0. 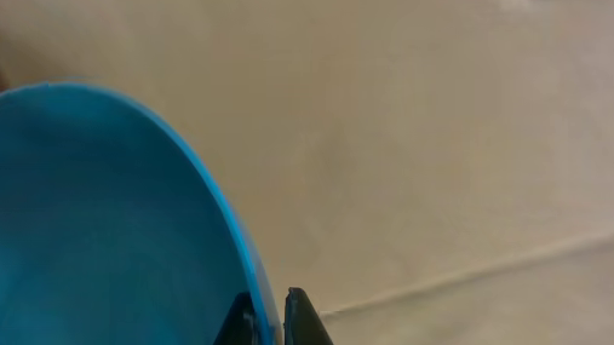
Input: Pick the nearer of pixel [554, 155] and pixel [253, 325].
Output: pixel [253, 325]
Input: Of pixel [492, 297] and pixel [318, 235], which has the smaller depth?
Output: pixel [492, 297]
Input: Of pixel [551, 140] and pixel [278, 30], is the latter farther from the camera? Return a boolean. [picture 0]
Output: true
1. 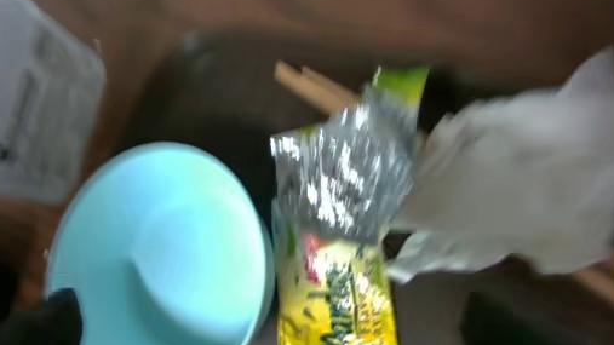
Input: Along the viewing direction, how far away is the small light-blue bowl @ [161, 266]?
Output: 0.22 m
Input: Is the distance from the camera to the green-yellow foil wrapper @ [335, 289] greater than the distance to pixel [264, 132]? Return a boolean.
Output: false
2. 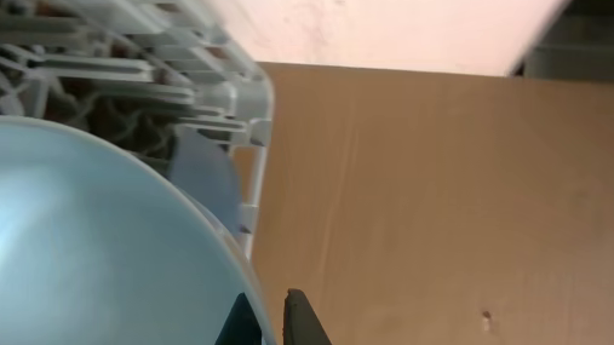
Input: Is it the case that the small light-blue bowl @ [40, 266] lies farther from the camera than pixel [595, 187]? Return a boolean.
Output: false
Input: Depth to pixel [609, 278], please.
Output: 0.45 m
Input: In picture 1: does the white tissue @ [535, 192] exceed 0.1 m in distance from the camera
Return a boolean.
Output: true
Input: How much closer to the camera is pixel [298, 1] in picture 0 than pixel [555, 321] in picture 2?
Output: 0.25 m
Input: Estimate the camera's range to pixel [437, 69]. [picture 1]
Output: 0.22 m
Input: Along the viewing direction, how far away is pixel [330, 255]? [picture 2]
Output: 0.51 m
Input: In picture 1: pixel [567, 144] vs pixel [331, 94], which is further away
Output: pixel [331, 94]
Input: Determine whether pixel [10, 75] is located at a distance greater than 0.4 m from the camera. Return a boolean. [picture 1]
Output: false
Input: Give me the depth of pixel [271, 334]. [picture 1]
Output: 0.20 m
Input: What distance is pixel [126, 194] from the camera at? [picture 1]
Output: 0.21 m
